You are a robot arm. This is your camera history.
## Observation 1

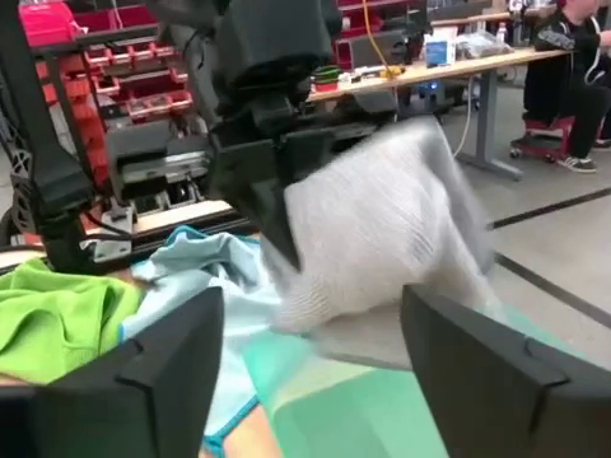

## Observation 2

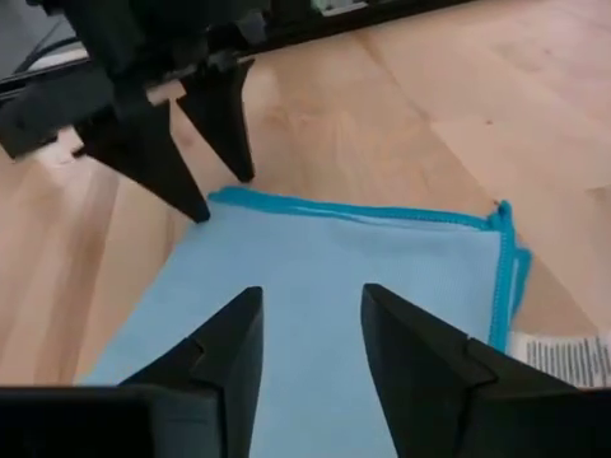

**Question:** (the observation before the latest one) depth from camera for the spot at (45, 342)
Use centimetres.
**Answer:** Approx. 39.2 cm

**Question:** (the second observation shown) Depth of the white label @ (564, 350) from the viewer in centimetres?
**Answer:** Approx. 17.4 cm

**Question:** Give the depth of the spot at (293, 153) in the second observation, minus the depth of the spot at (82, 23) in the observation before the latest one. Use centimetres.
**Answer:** -180.0 cm

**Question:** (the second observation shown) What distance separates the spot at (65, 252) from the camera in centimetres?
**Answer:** Approx. 25.6 cm

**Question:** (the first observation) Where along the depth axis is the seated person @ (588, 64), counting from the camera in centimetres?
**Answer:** Approx. 249.4 cm

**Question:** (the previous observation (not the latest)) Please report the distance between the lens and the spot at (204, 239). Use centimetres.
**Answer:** Approx. 45.7 cm

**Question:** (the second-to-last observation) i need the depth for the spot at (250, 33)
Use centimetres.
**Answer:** Approx. 19.4 cm

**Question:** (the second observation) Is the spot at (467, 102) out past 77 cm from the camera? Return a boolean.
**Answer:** False

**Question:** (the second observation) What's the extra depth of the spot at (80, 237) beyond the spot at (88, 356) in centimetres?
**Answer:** Approx. 6.7 cm

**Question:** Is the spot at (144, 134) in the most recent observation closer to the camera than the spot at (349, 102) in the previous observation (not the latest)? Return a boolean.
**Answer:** True

